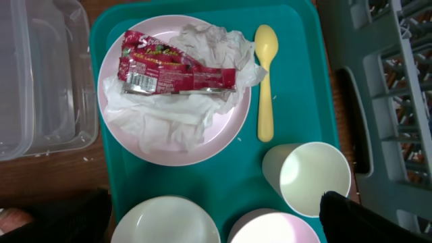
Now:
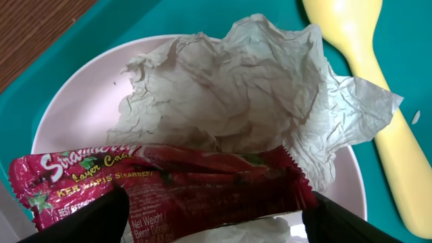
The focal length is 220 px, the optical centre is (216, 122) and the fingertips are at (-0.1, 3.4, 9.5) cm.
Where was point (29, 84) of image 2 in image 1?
[132, 8]
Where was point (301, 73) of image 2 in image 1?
[245, 55]
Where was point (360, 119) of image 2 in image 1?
[256, 79]
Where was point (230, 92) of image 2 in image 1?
[219, 54]
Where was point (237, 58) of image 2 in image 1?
[227, 42]
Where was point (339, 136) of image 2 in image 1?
[248, 82]
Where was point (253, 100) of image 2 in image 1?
[226, 60]
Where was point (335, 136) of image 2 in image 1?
[247, 82]
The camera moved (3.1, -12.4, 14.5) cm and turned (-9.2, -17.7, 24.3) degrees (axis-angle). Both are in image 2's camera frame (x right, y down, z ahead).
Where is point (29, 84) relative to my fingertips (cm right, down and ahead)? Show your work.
Same point in image 1: (132, 8)
Lens distortion: small
Without the rotation = (132, 8) rotated by (9.2, 17.7, -24.3) degrees = (153, 6)
Disparity in x = 153 - 29 = 124 px
Pixels from centre = 153 - 216 = -63 px
Depth = (focal length · move right - pixels from centre · move ahead) / disparity = (220 · 3.1 - (-63) · 14.5) / 124 = (682 - (-913.5)) / 124 = 1595.5 / 124 = 12.9 cm
Right of the camera ≈ -11.2 cm
Down from the camera ≈ -2.3 cm
Offset = (right, down, depth) - fingertips = (-11.2, -2.3, 12.9) - (-0.1, 3.4, 9.5) = (-11.1, -5.7, 3.4) cm
If I closed now, would that point be between the fingertips? no
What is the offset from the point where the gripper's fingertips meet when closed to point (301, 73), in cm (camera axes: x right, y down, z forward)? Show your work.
Same point in image 1: (245, 55)
Lens distortion: small
Without the rotation = (245, 55) rotated by (9.2, 17.7, -24.3) degrees = (278, -15)
Disparity in y = -15 - 73 = -88 px
Pixels from centre = -15 - 122 = -137 px
Depth = (focal length · move down - pixels from centre · move ahead) / disparity = (220 · (-12.4) - (-137) · 14.5) / (-88) = (-2728 - (-1986.5)) / (-88) = -741.5 / (-88) = 8.4 cm
Right of the camera = (x - centre x) · depth / focal length = (301 - 216) · 8.4 / 220 = 3.2 cm
Down from the camera = (y - centre y) · depth / focal length = (73 - 122) · 8.4 / 220 = -1.9 cm
Offset = (right, down, depth) - fingertips = (3.2, -1.9, 8.4) - (-0.1, 3.4, 9.5) = (3.3, -5.3, -1.1) cm
If I closed now, would that point be between the fingertips? no
